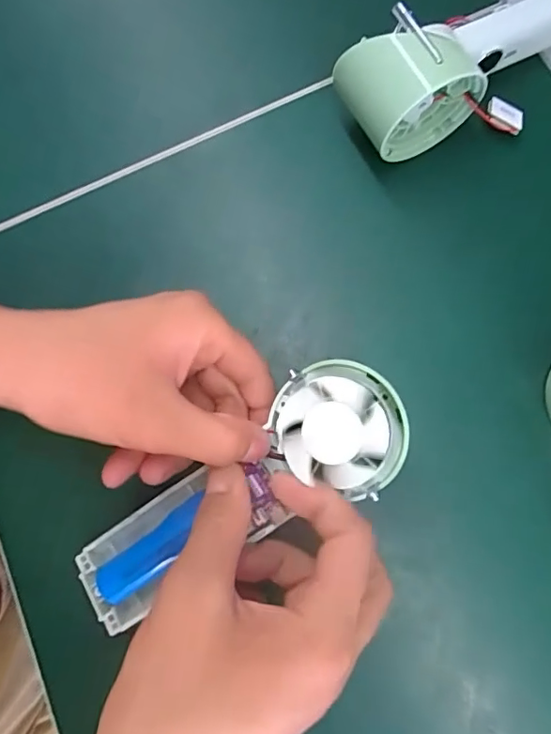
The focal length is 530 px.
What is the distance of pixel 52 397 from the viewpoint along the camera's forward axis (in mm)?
213

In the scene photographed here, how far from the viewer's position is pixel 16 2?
0.457m

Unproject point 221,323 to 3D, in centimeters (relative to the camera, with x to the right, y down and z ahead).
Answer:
(-2.5, -2.1, 23.9)

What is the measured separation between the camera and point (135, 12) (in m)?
0.485

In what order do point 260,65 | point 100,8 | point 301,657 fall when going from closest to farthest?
point 301,657
point 100,8
point 260,65

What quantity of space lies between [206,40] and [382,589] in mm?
525

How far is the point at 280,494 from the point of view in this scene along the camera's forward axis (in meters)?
0.237

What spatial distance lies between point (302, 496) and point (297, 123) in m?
0.214

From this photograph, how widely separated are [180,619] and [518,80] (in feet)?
1.058

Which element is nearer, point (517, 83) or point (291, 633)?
point (291, 633)

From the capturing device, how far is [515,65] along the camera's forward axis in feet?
0.939

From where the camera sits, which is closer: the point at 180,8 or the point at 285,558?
the point at 285,558

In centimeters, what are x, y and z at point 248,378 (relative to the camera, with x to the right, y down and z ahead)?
(-1.3, 0.5, 25.7)

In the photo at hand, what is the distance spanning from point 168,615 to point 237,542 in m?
0.035

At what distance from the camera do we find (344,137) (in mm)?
295

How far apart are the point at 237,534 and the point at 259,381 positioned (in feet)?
0.236

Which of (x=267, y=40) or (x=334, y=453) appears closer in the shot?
(x=334, y=453)

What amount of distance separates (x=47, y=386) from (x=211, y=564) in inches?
3.69

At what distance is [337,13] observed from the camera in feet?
1.490

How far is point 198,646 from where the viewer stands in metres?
0.187

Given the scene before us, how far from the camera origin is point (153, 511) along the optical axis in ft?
0.882

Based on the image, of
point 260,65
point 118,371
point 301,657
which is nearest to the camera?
point 301,657

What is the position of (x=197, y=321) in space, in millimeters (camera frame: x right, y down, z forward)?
(-34, -21, 229)
